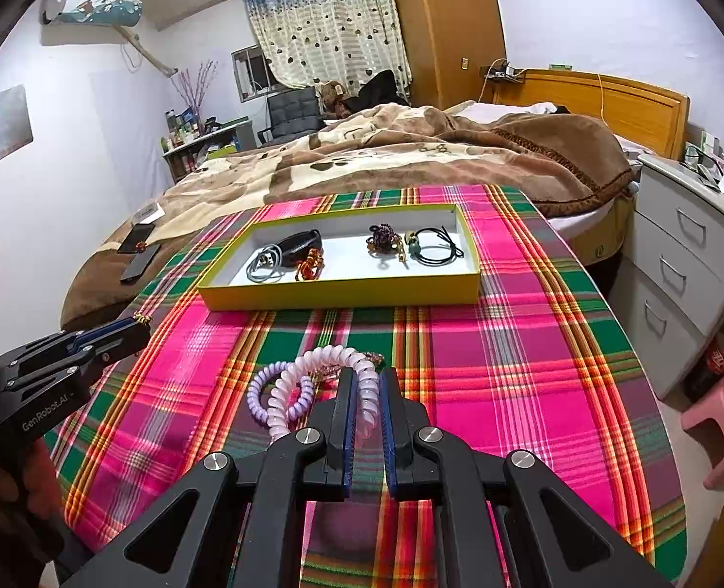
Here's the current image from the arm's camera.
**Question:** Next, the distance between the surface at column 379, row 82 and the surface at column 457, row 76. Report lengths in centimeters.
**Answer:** 85.4 cm.

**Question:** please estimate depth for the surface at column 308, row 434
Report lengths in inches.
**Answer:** 2.9 in.

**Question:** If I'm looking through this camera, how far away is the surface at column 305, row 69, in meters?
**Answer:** 2.053 m.

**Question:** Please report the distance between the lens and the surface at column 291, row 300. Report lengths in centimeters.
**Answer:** 27.4 cm.

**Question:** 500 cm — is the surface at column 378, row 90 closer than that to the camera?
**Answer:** Yep.

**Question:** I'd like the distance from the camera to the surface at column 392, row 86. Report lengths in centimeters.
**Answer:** 216.5 cm.

